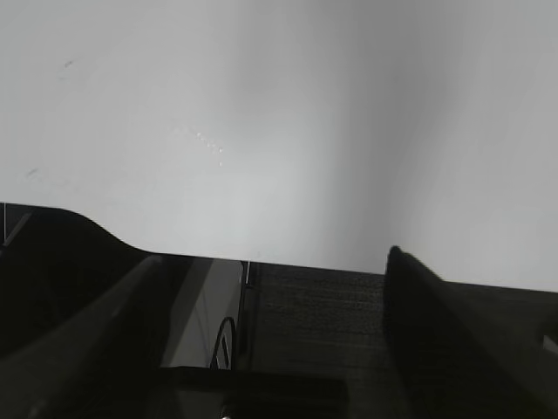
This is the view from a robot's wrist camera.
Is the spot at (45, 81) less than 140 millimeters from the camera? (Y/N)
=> N.
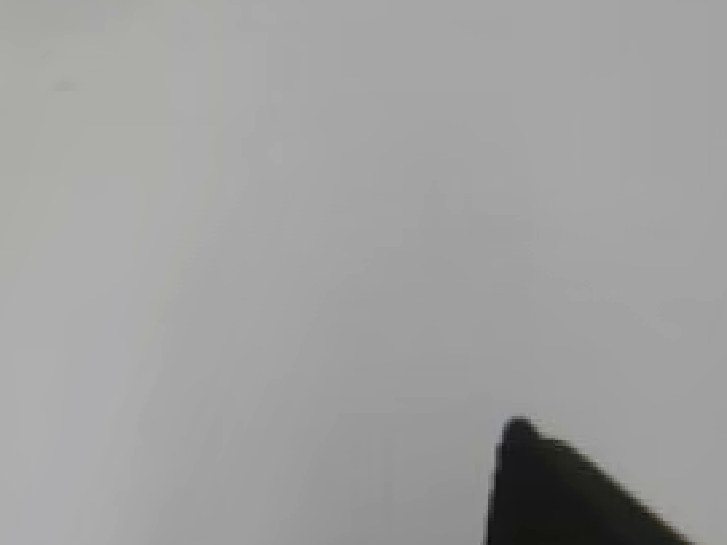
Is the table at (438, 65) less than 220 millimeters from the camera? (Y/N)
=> N.
